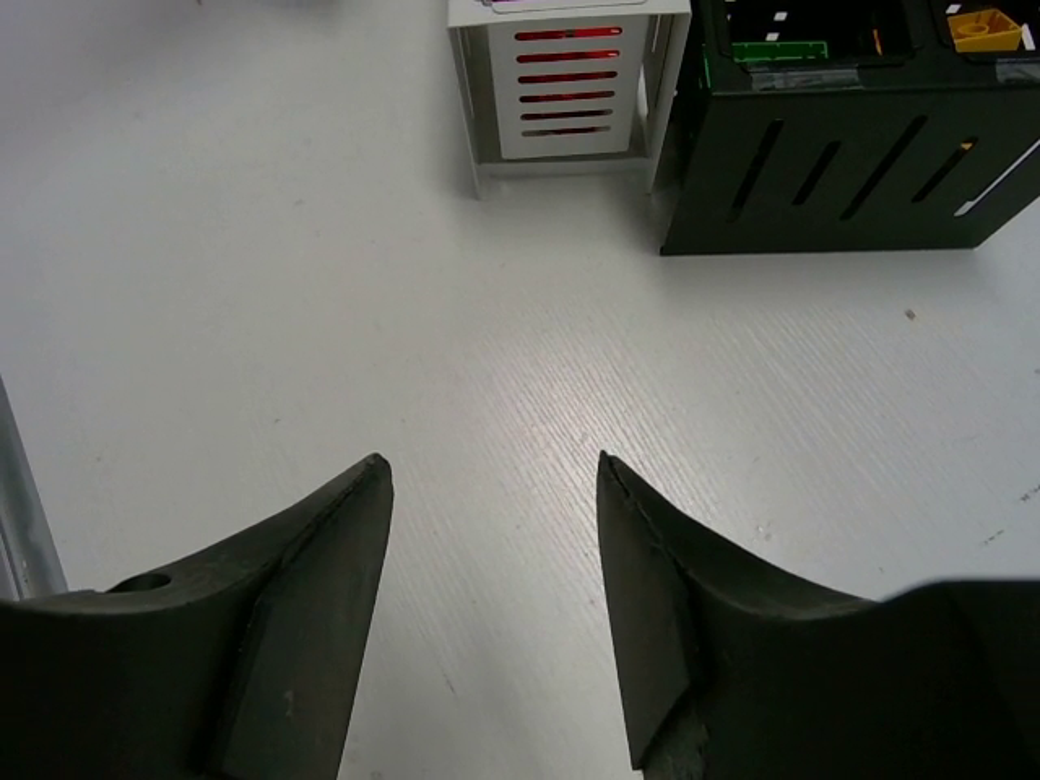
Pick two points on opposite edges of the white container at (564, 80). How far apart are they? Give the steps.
Actual span ≈ 11.1 cm
Opposite edges: (462, 95), (673, 95)
Apparent span = 673 - 462 = 211 px
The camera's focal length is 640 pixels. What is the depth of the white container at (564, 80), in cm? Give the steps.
Depth = focal length * actual span / apparent span = 640 * 11.1 / 211 = 33.7 cm
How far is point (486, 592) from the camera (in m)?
0.327
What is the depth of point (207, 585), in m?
0.075
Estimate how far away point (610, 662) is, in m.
0.314
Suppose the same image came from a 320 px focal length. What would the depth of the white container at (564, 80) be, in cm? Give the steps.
Depth = focal length * actual span / apparent span = 320 * 11.1 / 211 = 16.8 cm
